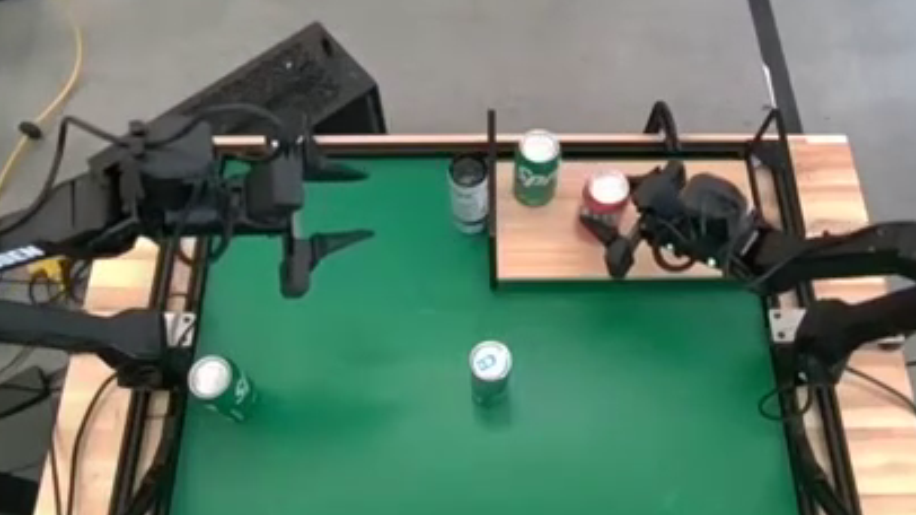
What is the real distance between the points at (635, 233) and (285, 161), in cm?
50.3
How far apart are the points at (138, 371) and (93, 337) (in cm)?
7.5
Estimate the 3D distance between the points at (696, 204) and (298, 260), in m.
0.463
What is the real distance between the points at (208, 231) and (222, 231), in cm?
1.2
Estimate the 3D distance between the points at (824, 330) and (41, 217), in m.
0.871
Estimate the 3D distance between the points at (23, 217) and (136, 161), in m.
0.146
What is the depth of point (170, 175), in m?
0.597
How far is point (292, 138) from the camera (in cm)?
71.1
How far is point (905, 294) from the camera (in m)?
0.795
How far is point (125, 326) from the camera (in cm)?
89.5
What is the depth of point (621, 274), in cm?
95.1
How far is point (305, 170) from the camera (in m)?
0.737
